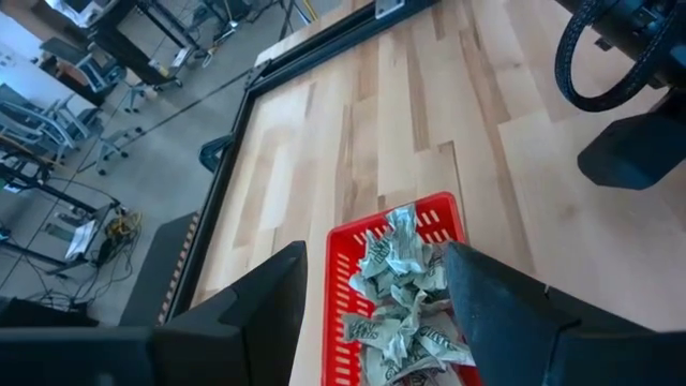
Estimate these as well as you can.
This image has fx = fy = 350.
Tell me: right or left, which direction moves the gripper toward the stray packet @ <436, 333>?
(a) right
(b) left
a
If the gripper has to get away from the stray packet @ <436, 333>, which way should it move vertically in the image, down or up?
(a) down
(b) up
b
Would the red basket @ <440, 225> require a move to the left to line up with the stationary gripper?
(a) No
(b) Yes
b
Does a 4.8cm forward stroke of the gripper carry the fingertips past the stray packet @ <436, 333>?
(a) No
(b) Yes
a
On screen, must the stray packet @ <436, 333> move down or up to reach the red basket @ <440, 225>?
(a) up
(b) down
a
